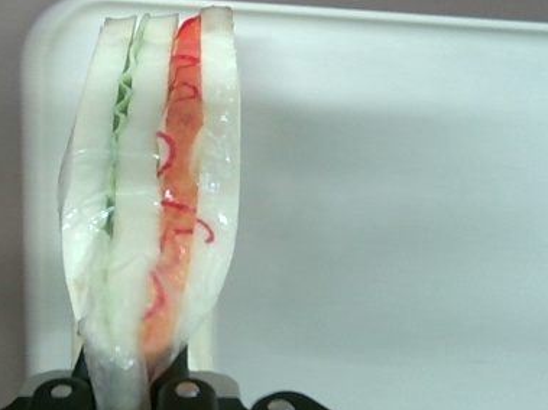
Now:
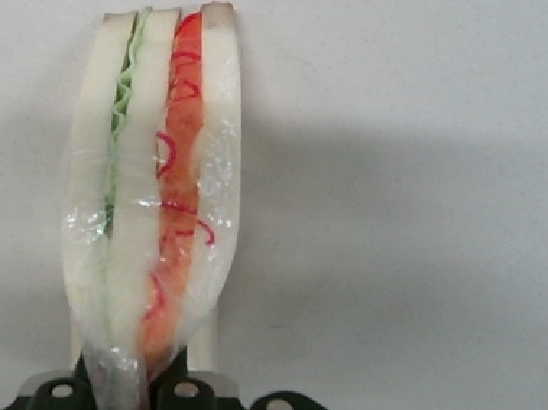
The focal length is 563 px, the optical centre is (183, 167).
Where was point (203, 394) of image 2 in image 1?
on the gripper
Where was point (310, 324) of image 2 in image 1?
[509, 359]
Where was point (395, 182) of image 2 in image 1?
out of view
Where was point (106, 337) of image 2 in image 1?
moved
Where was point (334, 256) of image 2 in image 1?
[530, 307]
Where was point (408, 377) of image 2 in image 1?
out of view
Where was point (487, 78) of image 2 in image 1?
out of view
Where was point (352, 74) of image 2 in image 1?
out of view
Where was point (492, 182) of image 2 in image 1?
out of view
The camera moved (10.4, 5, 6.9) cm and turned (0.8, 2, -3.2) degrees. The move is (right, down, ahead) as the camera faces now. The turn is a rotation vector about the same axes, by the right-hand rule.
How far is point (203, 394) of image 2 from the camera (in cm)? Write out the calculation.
Same point in image 1: it moves with the camera, so can't triangulate
Depth ≈ 11.6 cm
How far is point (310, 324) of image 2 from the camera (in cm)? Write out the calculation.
Same point in image 1: (509, 359)
Lens distortion: small
Without the rotation = (509, 359) rotated by (-0.8, -2, 3.2) degrees = (474, 381)
Parallax in x = 474 − 310 = 164 px
Pixels from centre = 474 − 183 = 291 px
Depth = (focal length × move right − pixels from centre × move ahead) / parallax = (563 × 10.4 − 291 × 6.9) / 164 = (5855.2 − 2007.9) / 164 = 3847.3 / 164 = 23.5 cm
